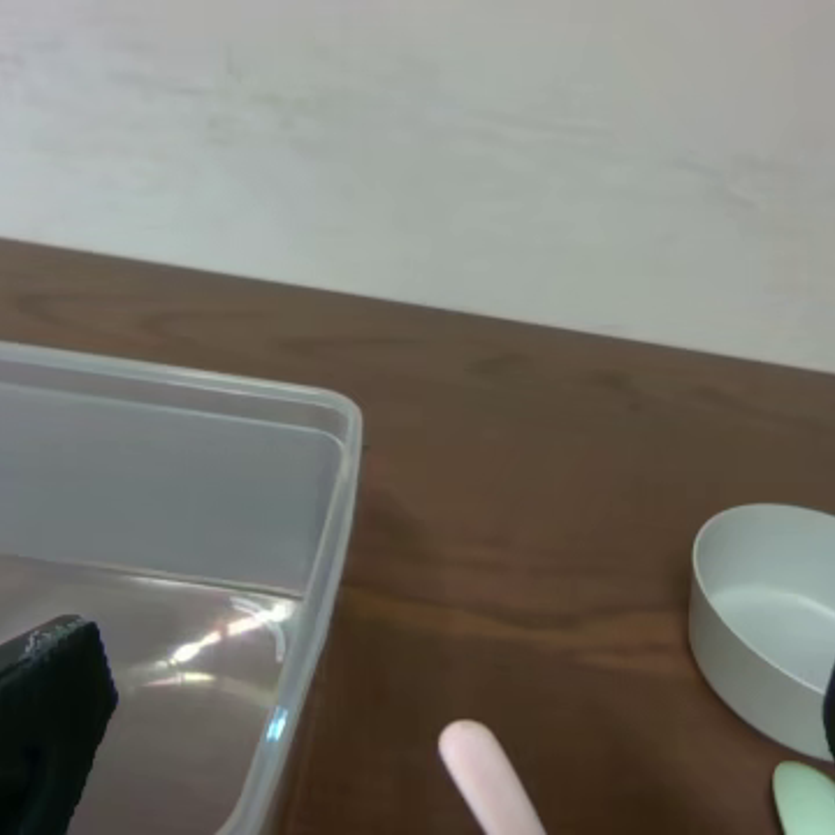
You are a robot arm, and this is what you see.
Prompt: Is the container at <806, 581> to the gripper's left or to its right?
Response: Right.

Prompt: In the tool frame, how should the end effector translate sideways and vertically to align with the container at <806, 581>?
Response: Right by 0.167 meters / down by 0.153 meters.

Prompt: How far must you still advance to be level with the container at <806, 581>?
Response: 0.226 meters.

